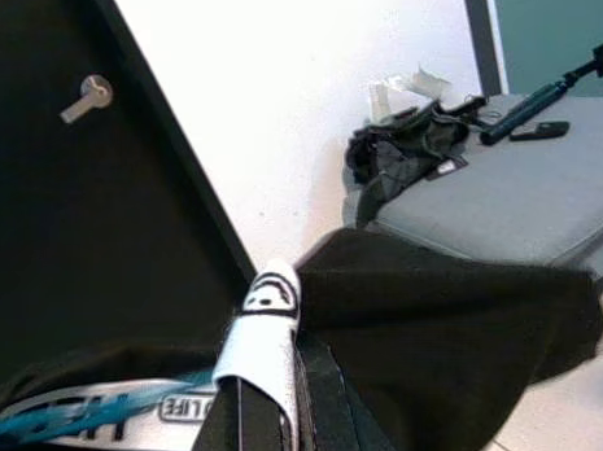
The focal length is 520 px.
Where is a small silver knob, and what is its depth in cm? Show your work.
Location: (88, 95)
Edges: (78, 118), (105, 80)
Size in the image = √((105 - 78)² + (118 - 80)²) = 47 px
Real size ≈ 9.6 cm
Depth = focal length · real size / size in the image = 520 · 9.6 / 47 = 106.2 cm
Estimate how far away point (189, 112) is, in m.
1.068
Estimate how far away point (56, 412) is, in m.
0.143
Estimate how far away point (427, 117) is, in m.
1.126
